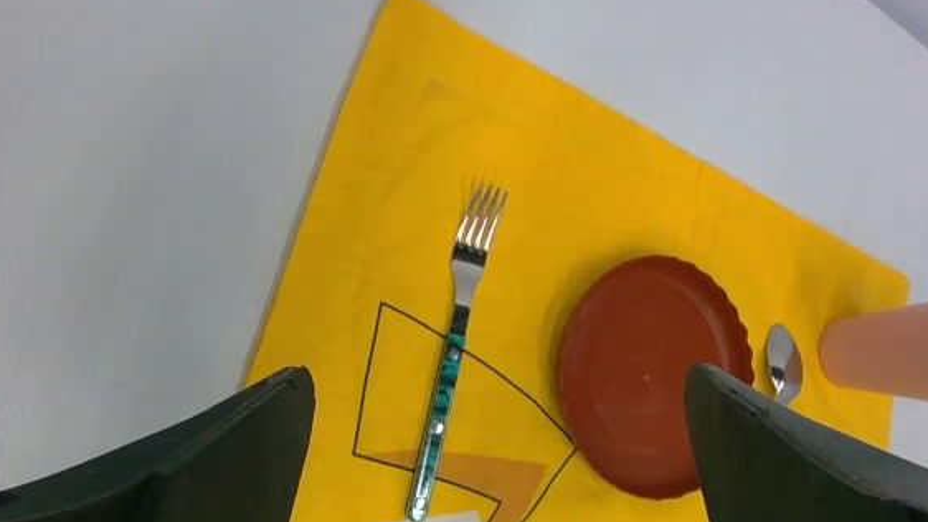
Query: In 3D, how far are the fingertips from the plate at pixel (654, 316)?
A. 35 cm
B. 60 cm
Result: A.
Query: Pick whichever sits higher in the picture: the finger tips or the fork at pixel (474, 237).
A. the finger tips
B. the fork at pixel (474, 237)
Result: B.
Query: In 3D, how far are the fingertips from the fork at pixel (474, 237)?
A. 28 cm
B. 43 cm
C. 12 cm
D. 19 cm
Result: A.
